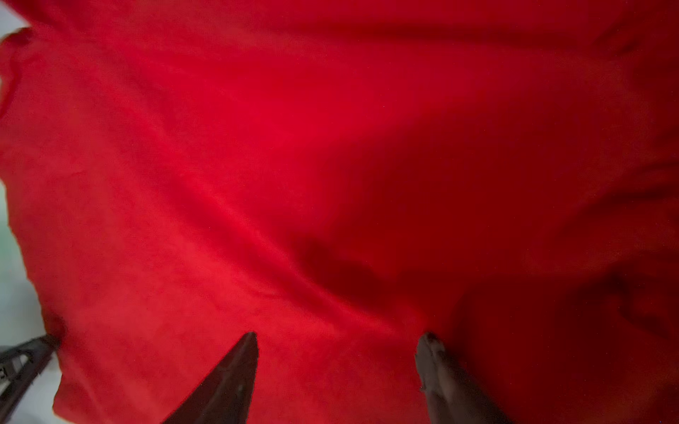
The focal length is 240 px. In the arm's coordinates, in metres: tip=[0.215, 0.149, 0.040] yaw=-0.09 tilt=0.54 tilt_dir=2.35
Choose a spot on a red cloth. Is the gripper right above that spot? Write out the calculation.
Red cloth: pixel (338, 177)
Where the gripper would land: (350, 321)
Error right in the image ≈ -0.006 m
Error up in the image ≈ 0.061 m
Image right, in the arm's axes = (cos(yaw), sin(yaw)) = (cos(-0.09), sin(-0.09)) = (0.996, -0.090)
Image up, in the arm's axes = (-sin(yaw), cos(yaw)) = (0.090, 0.996)
Move = error right × image right + error up × image up = -0.006 × (0.996, -0.090) + 0.061 × (0.090, 0.996) = (0.000, 0.061) m
Goal = tip + move = (0.215, 0.149) + (0.000, 0.061) = (0.215, 0.210) m
Distance to move = √(0.000² + 0.061²) = 0.061 m
Lined up (within 0.02 m)? 0.061 ≥ 0.02, so no
